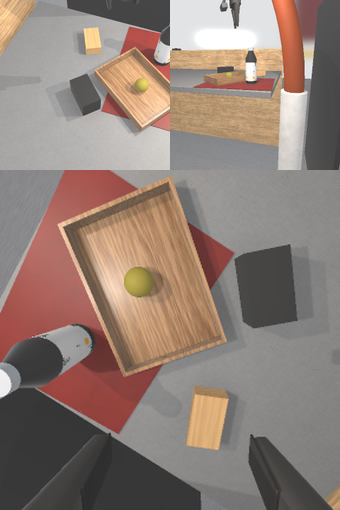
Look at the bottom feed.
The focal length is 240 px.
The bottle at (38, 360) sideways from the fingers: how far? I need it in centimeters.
15 cm to the left
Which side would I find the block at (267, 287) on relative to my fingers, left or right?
right
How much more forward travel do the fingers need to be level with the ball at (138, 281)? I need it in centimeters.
25 cm
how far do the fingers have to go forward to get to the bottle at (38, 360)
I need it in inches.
6 in
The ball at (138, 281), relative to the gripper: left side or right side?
left
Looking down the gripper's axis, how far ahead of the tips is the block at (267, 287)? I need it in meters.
0.23 m
